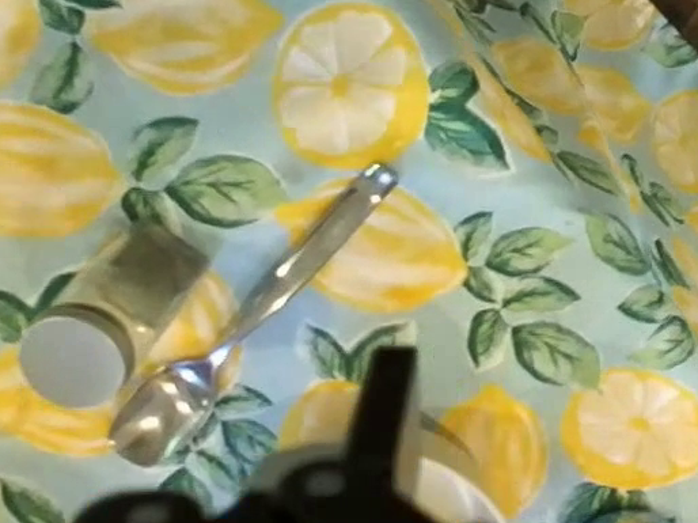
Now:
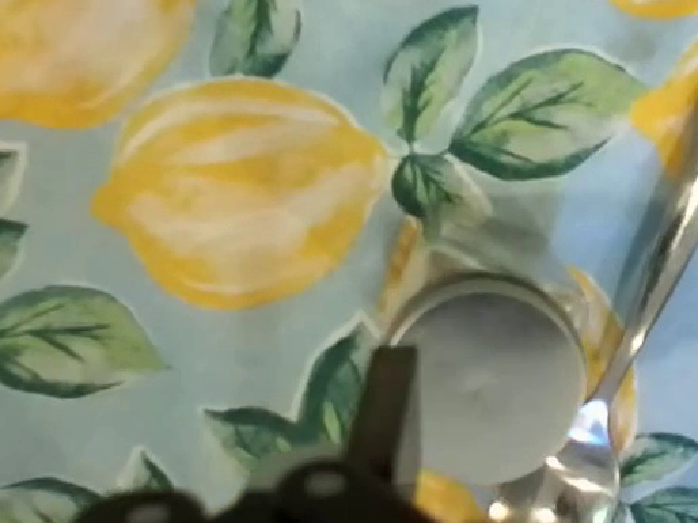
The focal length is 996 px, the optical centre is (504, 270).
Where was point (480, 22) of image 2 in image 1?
[197, 129]
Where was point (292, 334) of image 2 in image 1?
[40, 260]
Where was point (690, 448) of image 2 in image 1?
[265, 402]
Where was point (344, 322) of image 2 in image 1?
[74, 263]
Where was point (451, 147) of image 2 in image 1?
[165, 189]
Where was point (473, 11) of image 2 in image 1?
[194, 122]
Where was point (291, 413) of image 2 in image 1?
[30, 302]
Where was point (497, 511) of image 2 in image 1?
[130, 401]
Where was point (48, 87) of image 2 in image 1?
out of view
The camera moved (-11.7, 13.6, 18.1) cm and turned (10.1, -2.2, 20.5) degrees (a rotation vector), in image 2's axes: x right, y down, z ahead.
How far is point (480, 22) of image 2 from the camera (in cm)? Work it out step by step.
Same point in image 1: (197, 129)
Lens distortion: small
Corrected for the turn = (197, 129) rotated by (-10.1, 2.2, -20.5) degrees = (239, 411)
Disparity in y = 411 - 22 = 389 px
Pixels from centre = 411 - 270 = 141 px
Depth = (focal length · move down - pixels from centre · move ahead) / disparity = (996 · 13.6 - 141 · 18.1) / 389 = (13545.6 - 2552.1) / 389 = 10993.5 / 389 = 28.3 cm
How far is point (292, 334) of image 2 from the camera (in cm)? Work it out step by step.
Same point in image 1: (40, 260)
Lens distortion: small
Corrected for the turn = (40, 260) rotated by (-10.1, 2.2, -20.5) degrees = (130, 592)
Disparity in y = 592 - 334 = 258 px
Pixels from centre = 592 - 270 = 322 px
Depth = (focal length · move down - pixels from centre · move ahead) / disparity = (996 · 13.6 - 322 · 18.1) / 258 = (13545.6 - 5828.2) / 258 = 7717.4 / 258 = 29.9 cm
